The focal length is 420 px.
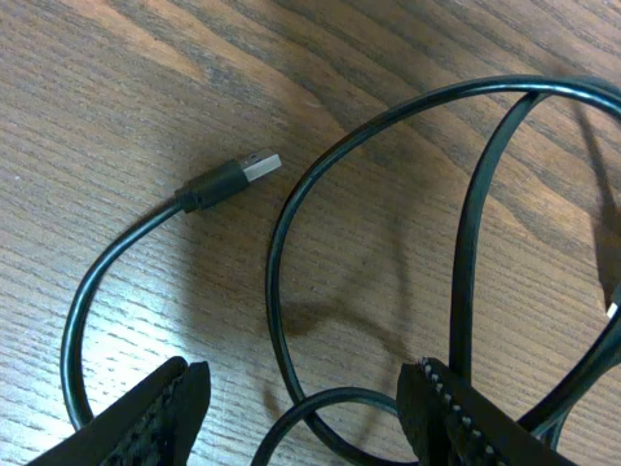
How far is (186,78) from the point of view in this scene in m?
0.14

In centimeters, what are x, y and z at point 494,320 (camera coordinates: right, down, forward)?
(7.3, 3.5, 16.6)

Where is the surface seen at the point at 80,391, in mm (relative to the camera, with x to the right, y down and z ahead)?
(-77, 53, 139)

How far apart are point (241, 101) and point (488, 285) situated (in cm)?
11.6

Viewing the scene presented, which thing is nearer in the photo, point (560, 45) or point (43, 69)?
point (43, 69)

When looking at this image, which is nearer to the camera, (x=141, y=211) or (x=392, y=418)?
(x=141, y=211)

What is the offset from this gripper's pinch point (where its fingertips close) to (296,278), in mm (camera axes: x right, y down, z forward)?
(-3, -17, 56)

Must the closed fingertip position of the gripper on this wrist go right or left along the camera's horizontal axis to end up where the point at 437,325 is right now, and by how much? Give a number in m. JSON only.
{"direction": "right", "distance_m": 0.051}

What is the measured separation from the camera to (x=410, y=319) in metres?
0.16

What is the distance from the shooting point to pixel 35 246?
135mm

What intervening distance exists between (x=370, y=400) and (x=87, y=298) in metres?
0.11

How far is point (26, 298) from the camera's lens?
0.443ft

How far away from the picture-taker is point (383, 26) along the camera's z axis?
0.500 ft

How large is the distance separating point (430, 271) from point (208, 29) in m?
0.12

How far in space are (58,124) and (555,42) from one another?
0.609 feet

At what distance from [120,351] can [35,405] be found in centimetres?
3.2

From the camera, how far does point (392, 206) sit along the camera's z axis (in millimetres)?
156

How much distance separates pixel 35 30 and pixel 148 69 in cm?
3.6

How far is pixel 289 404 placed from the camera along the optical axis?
15.3 centimetres

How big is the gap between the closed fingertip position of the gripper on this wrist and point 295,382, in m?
0.06

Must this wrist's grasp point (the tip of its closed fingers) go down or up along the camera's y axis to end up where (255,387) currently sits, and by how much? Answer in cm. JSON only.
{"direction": "down", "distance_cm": 2.2}

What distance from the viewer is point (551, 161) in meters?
0.17

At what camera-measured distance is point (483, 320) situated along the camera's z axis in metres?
0.17

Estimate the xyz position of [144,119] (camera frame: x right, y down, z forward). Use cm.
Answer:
(-5.5, -3.8, 13.9)
